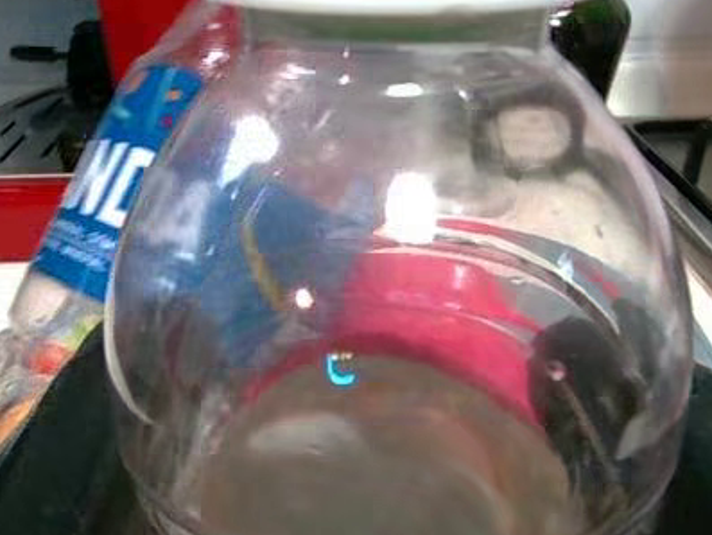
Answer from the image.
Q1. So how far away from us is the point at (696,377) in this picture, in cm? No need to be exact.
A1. 7

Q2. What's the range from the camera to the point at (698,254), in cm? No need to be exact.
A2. 35

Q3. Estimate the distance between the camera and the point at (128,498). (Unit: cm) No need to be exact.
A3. 6

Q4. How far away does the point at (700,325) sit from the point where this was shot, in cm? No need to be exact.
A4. 31

